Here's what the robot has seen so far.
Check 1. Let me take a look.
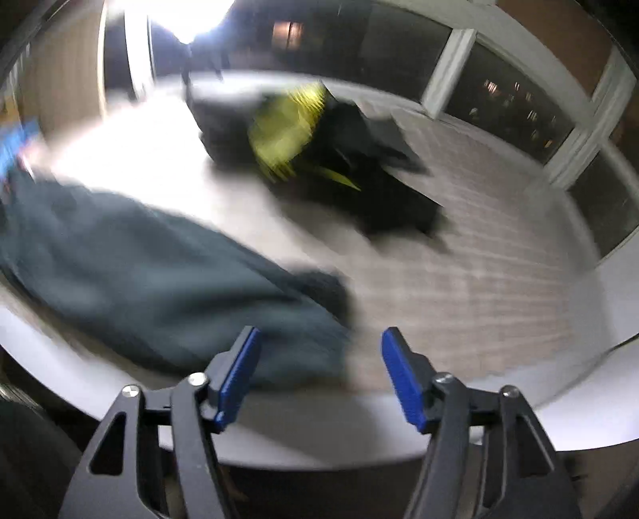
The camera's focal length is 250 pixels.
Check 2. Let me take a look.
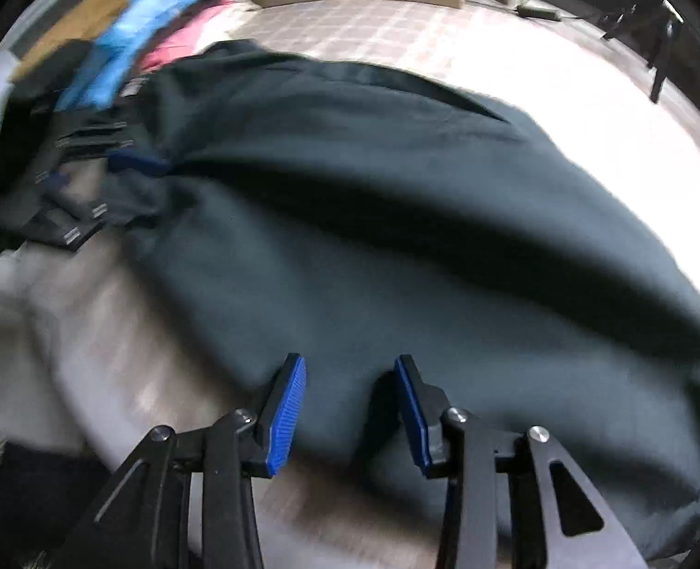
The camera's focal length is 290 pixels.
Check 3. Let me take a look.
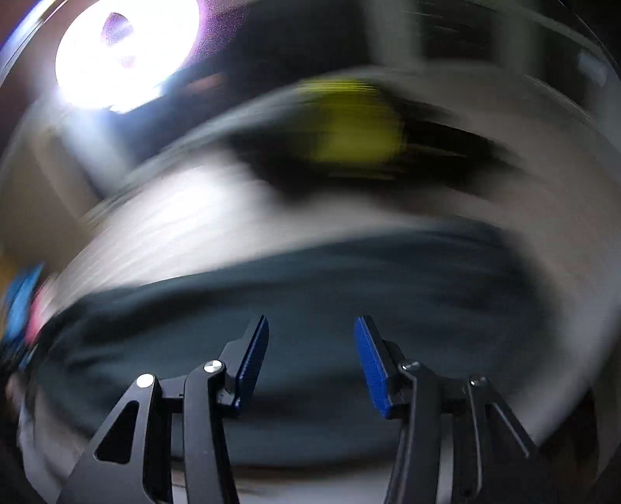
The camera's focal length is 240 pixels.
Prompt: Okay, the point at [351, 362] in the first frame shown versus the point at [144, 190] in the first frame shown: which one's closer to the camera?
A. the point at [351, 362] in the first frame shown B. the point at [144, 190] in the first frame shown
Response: A

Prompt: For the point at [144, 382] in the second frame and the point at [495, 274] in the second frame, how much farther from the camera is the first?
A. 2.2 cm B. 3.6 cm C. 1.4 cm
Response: B

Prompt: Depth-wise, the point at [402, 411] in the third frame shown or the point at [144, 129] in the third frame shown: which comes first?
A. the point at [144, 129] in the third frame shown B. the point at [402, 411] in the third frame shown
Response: B

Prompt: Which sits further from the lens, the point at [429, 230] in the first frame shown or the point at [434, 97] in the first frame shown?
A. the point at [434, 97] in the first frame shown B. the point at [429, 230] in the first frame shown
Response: A

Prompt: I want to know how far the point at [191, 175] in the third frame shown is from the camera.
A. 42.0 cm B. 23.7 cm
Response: A

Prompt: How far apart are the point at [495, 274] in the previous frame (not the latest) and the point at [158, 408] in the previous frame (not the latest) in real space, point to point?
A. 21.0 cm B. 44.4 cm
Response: A

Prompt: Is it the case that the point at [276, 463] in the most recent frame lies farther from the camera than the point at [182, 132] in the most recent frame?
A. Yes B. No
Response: B

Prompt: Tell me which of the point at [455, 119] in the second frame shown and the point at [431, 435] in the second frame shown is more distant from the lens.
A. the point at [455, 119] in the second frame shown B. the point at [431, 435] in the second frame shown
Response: A

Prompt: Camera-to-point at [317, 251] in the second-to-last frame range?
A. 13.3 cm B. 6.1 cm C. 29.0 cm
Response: A

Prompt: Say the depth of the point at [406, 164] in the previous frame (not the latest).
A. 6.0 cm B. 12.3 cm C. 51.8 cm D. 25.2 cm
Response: B

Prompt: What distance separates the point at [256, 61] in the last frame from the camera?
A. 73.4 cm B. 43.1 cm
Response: B

